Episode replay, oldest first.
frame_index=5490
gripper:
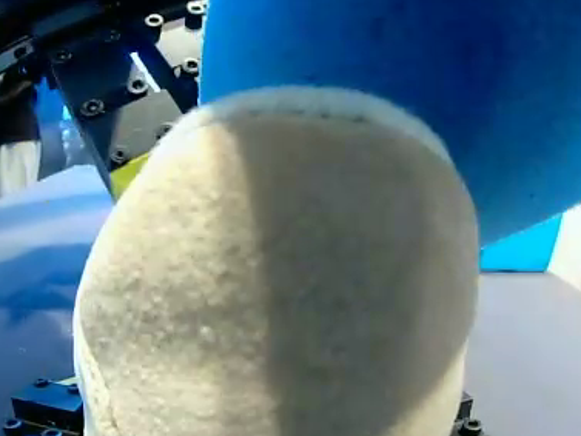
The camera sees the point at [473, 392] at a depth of 0.158 metres.
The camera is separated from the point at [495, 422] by 0.132 metres.
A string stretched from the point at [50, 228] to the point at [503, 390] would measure 0.443 metres.
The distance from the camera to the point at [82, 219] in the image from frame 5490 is 0.335 metres.
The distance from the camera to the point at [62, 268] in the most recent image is 0.214 metres.
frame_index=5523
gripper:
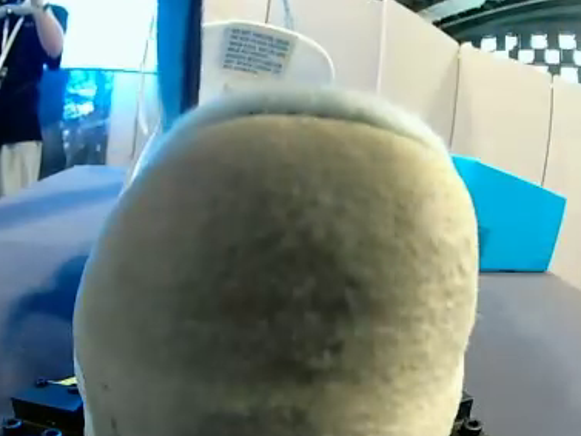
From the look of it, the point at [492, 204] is 0.371 metres from the camera.
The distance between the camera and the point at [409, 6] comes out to 5.008 metres.
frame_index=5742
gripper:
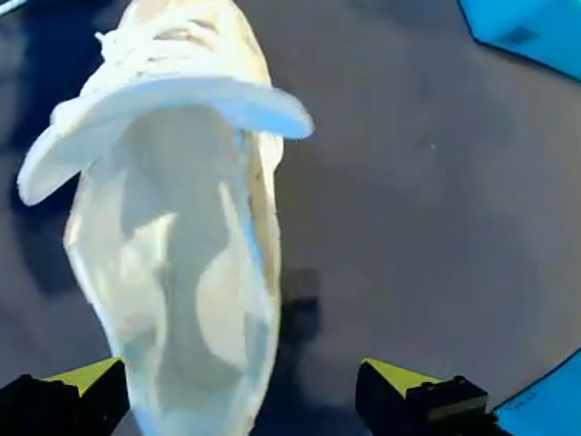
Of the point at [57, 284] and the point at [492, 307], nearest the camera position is the point at [57, 284].
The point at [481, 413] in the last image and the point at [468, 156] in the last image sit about 0.254 metres from each other.
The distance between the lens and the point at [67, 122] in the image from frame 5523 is 1.656 metres.
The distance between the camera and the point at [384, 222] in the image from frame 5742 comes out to 0.246 metres.
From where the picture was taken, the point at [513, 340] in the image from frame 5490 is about 0.227 metres away.
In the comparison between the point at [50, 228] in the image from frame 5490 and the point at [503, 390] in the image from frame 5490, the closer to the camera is the point at [503, 390] in the image from frame 5490.
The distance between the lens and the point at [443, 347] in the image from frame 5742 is 0.261 metres.
